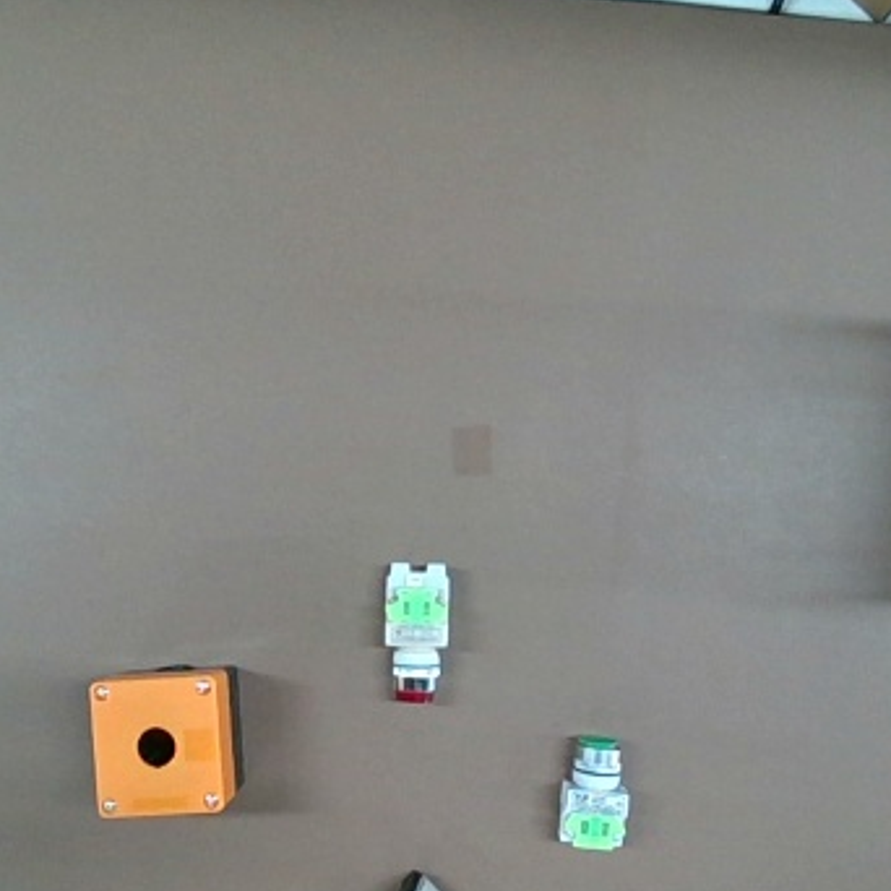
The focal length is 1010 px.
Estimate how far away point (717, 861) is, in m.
0.623
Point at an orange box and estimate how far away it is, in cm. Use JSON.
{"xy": [162, 725], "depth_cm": 56.1}
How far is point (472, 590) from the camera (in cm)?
62.0
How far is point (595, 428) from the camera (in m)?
0.617
